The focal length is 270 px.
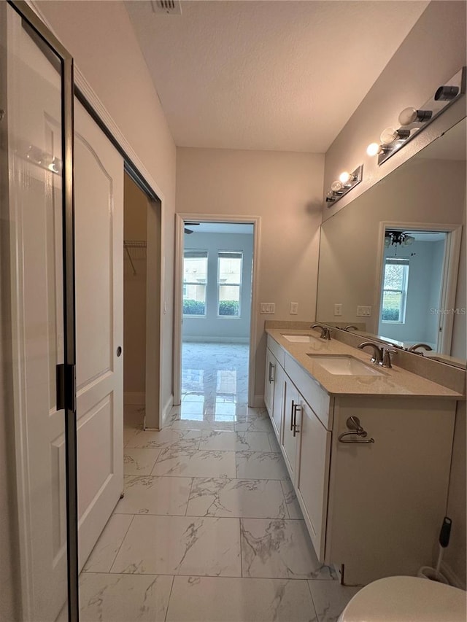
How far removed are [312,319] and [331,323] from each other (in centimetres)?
36

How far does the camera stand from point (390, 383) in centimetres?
125

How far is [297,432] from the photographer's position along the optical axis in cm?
159

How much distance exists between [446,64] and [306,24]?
0.78m

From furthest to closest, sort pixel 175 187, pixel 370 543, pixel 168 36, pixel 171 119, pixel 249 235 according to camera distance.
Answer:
1. pixel 249 235
2. pixel 175 187
3. pixel 171 119
4. pixel 168 36
5. pixel 370 543

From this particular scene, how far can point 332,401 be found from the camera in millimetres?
1121

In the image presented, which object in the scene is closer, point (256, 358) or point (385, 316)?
point (385, 316)

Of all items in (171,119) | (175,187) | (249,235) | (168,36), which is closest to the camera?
(168,36)

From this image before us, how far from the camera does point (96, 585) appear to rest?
1169mm

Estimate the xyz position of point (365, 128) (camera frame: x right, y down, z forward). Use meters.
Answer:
(1.00, -1.38, 2.02)

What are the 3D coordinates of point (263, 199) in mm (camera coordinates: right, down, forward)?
(325, -1200, 2855)

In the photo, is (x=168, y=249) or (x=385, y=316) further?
(x=168, y=249)

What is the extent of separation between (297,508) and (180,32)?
116 inches

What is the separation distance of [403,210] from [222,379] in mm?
3196

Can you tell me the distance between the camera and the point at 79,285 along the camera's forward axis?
115 centimetres

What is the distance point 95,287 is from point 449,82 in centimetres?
190

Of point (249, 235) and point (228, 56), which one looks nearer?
point (228, 56)

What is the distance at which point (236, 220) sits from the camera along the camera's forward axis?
113 inches

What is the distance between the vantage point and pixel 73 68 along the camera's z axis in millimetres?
871

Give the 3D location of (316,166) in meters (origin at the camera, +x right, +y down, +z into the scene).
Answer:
(0.89, -1.55, 2.84)

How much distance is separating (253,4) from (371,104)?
1.04m

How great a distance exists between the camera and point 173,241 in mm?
2820

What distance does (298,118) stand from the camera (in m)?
2.29
